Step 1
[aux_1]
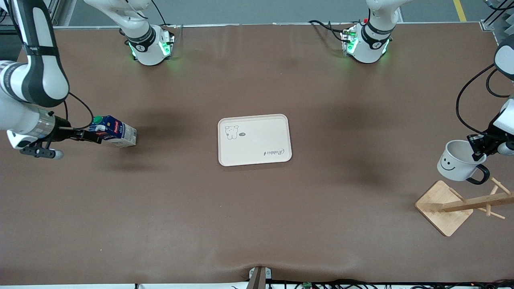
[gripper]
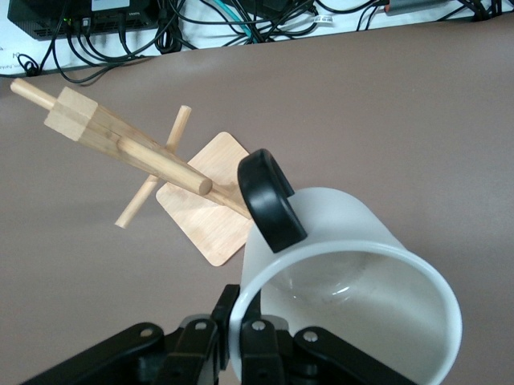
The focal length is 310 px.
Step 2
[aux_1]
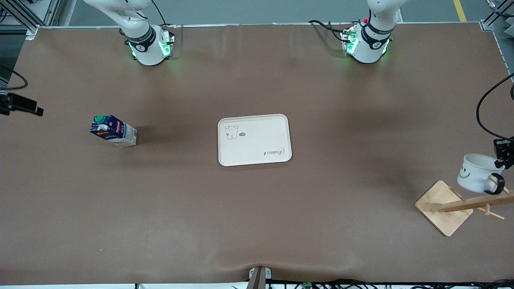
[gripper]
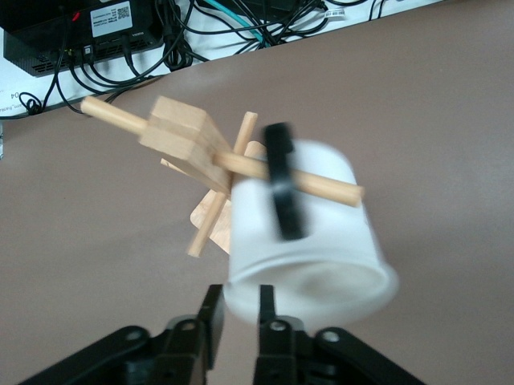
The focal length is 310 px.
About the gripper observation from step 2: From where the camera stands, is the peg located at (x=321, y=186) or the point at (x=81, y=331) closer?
the peg located at (x=321, y=186)
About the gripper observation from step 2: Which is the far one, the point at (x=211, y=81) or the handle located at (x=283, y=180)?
the point at (x=211, y=81)
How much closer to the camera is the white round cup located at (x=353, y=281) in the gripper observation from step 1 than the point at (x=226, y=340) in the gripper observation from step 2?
25 centimetres
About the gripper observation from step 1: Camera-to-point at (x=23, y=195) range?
54 centimetres
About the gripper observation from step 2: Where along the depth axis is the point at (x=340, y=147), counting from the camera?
47 centimetres
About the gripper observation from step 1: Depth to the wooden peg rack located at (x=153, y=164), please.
18 centimetres
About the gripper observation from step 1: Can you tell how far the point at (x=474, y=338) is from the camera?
42 centimetres
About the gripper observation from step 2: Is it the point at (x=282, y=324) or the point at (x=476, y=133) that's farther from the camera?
the point at (x=476, y=133)
